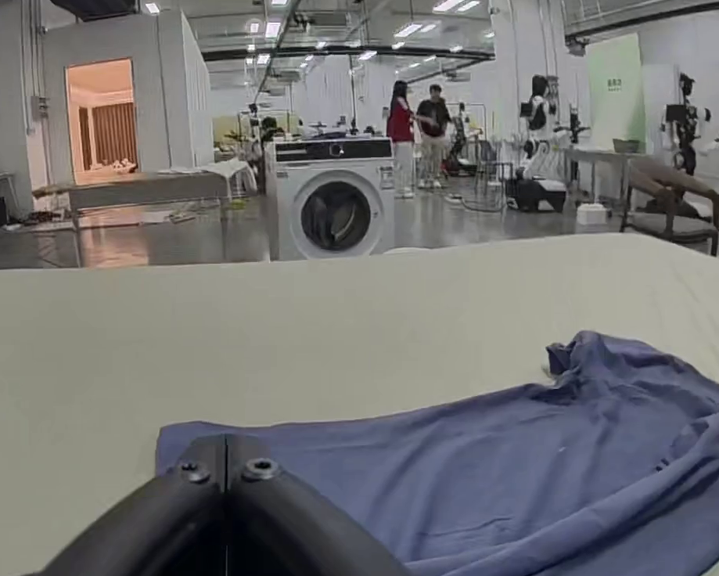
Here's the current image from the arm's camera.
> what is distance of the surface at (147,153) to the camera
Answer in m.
6.09 m.
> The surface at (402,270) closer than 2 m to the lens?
Yes.
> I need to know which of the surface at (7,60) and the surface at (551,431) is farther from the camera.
The surface at (7,60).
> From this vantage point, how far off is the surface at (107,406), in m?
0.43 m.
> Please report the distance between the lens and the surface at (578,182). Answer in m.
6.56 m.
